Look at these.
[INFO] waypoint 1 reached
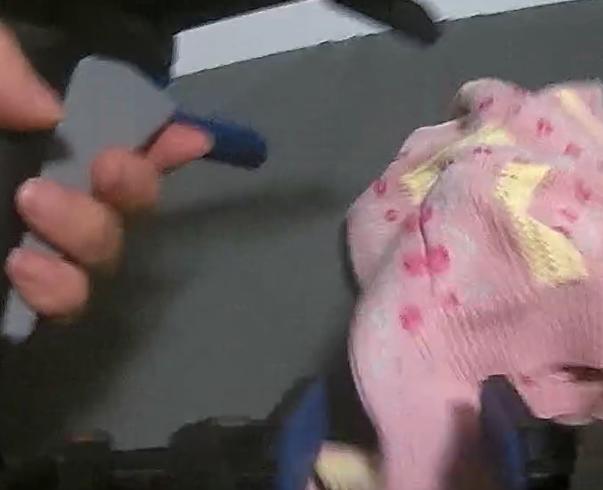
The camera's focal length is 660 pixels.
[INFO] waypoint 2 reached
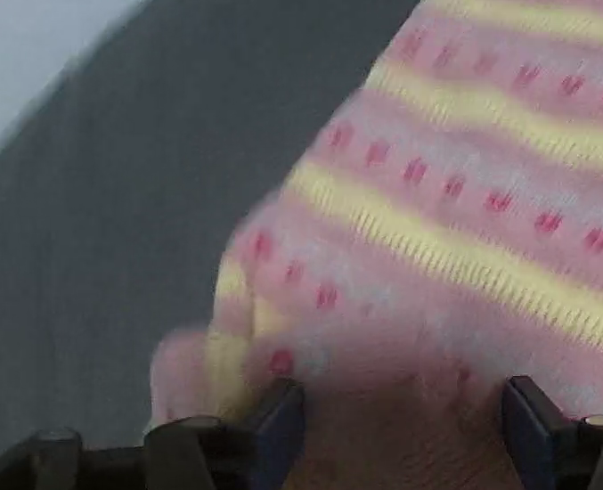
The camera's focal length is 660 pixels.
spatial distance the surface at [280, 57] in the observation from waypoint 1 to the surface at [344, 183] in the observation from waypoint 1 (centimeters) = 21.2
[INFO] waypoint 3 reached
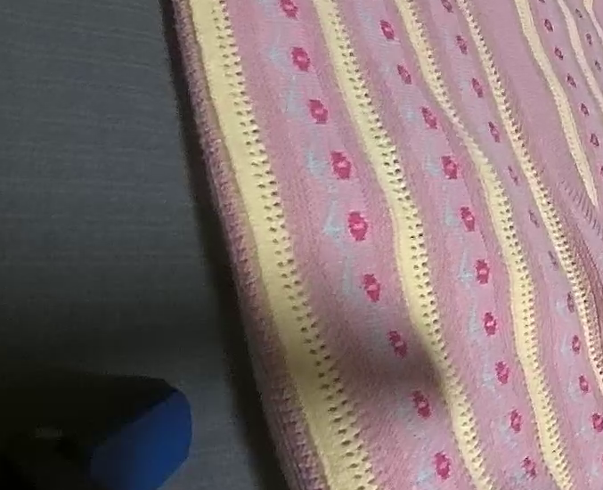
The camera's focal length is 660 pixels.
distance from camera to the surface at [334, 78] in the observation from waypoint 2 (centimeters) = 25.1
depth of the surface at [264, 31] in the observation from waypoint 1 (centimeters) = 55.4
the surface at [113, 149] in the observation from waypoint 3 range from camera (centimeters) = 15.5
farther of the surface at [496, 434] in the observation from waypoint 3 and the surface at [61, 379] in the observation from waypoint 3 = surface at [496, 434] in the observation from waypoint 3
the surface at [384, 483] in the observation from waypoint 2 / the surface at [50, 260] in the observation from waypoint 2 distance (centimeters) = 18.3
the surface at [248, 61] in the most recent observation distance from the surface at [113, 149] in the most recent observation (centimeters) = 4.8
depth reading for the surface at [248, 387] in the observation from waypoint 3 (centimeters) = 16.4
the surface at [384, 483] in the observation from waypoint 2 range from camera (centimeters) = 15.2
